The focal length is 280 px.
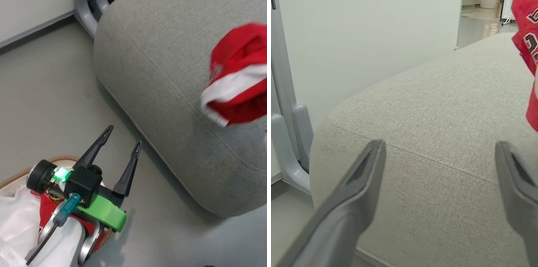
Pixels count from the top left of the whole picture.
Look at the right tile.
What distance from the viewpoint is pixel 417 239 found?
38.4 cm

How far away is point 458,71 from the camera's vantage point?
57.1 cm

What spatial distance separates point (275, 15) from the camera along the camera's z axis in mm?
613

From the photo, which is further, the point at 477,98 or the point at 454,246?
the point at 477,98

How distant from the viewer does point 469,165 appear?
34.6 centimetres

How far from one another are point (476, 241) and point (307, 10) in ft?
2.066

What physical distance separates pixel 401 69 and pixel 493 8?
432.0 cm

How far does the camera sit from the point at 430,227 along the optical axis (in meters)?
0.362

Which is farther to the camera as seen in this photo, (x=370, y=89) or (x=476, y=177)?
(x=370, y=89)

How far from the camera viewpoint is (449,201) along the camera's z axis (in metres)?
0.344

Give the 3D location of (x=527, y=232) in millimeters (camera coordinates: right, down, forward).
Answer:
(35, 28, 73)

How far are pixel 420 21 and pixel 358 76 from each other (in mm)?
382

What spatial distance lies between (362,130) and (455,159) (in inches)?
6.07

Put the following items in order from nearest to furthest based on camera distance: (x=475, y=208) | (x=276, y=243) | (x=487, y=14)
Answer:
(x=475, y=208), (x=276, y=243), (x=487, y=14)

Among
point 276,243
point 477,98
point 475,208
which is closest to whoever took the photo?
point 475,208

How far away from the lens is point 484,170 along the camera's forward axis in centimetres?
33.7

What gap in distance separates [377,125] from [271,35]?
37.4 centimetres

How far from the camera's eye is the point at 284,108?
2.282 ft

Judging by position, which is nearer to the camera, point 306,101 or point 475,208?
point 475,208

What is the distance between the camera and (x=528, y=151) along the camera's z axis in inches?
13.44

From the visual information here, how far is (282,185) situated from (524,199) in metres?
0.829

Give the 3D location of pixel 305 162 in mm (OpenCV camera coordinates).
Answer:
(-264, 77, 762)

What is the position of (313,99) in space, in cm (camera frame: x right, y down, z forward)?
(-24.1, -9.1, 76.3)
